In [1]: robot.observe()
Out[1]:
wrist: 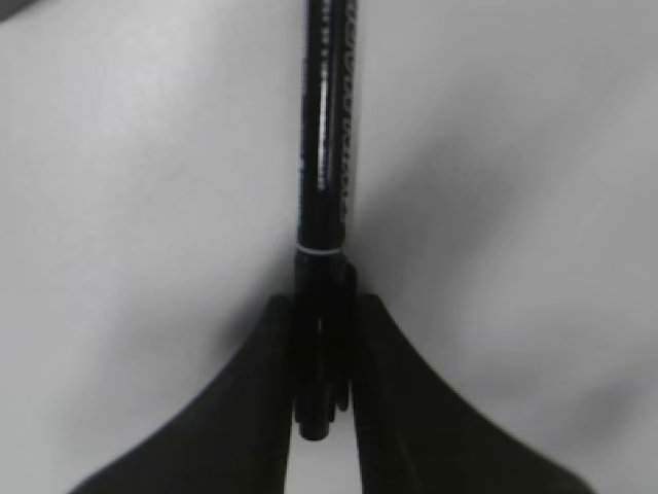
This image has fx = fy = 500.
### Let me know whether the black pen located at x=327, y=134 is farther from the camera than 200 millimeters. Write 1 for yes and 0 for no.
0

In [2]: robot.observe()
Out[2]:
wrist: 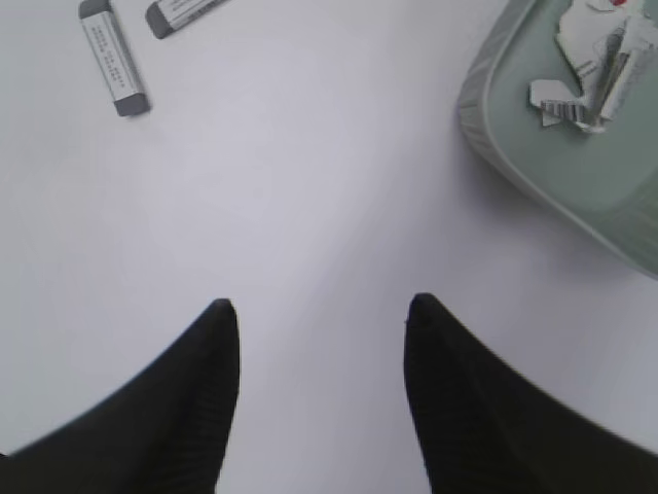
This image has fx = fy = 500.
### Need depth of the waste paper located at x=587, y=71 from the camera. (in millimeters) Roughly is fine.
It's about 274 millimeters away.

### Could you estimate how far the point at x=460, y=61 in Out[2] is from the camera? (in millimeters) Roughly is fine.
275 millimeters from the camera.

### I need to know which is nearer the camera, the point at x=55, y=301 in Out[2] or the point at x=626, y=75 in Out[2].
That would be the point at x=626, y=75 in Out[2].

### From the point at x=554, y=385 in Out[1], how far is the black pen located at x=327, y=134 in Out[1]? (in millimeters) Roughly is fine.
About 79 millimeters, straight-line.

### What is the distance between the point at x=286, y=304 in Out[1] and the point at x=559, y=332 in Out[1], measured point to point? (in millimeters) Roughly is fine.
About 60 millimeters, straight-line.

